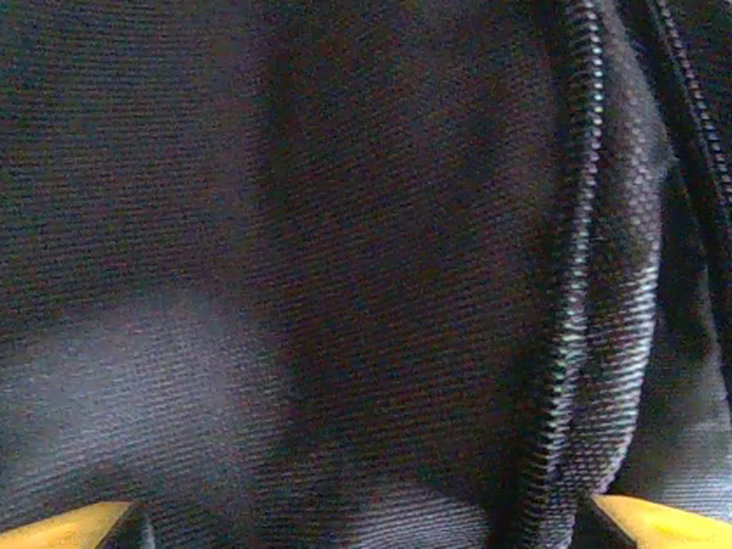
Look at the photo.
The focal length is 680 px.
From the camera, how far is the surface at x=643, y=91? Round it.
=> The depth at the surface at x=643, y=91 is 10 cm.
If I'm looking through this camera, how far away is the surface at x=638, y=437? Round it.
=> The surface at x=638, y=437 is at a depth of 10 cm.
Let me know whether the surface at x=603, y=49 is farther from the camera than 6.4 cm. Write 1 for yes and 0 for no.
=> 1
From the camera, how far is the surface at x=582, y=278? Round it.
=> The distance from the camera to the surface at x=582, y=278 is 10 cm.
